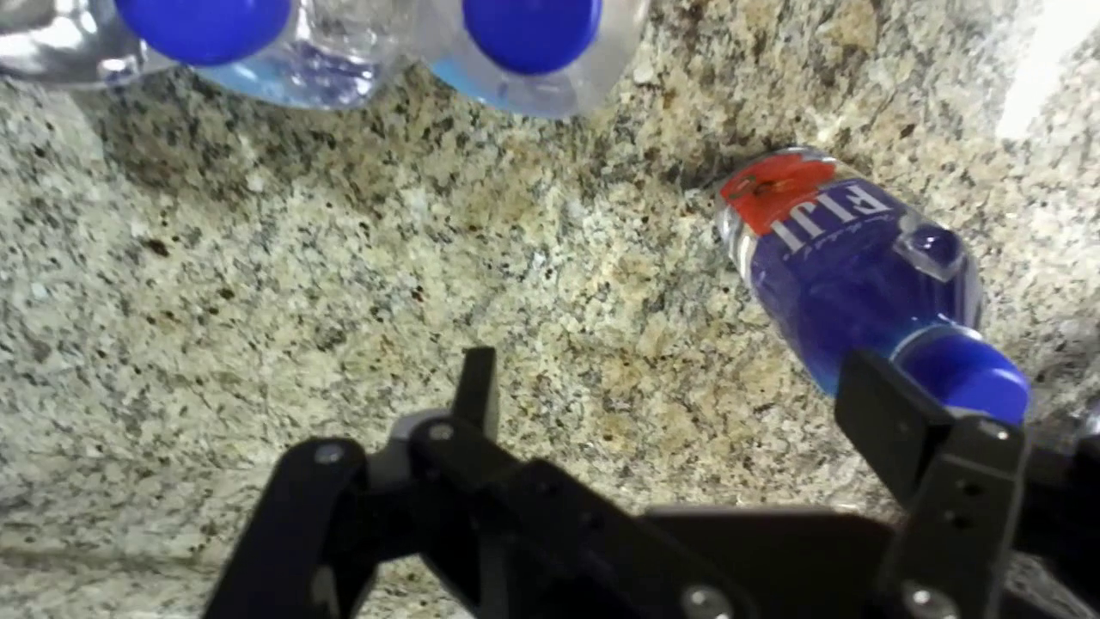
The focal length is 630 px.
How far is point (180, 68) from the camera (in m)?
0.300
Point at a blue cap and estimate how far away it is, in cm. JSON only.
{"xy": [533, 35], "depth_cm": 13.0}
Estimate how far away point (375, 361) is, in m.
0.381
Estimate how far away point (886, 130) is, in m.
0.324
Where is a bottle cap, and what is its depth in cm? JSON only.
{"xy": [960, 368], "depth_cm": 18.4}
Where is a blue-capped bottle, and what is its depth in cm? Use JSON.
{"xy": [857, 272], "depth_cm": 21.5}
